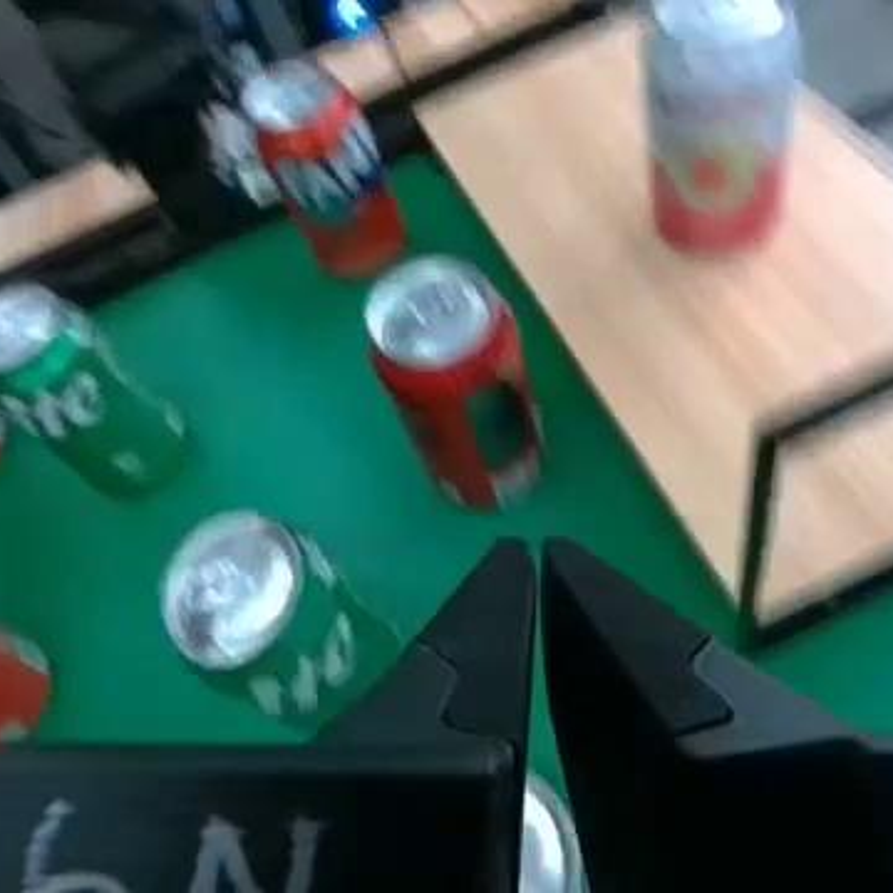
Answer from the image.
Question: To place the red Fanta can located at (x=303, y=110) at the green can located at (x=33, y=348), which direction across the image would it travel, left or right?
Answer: Left.

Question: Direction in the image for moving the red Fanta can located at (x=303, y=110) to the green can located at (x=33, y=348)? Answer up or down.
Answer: Down.

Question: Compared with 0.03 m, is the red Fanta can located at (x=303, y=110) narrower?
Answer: No.

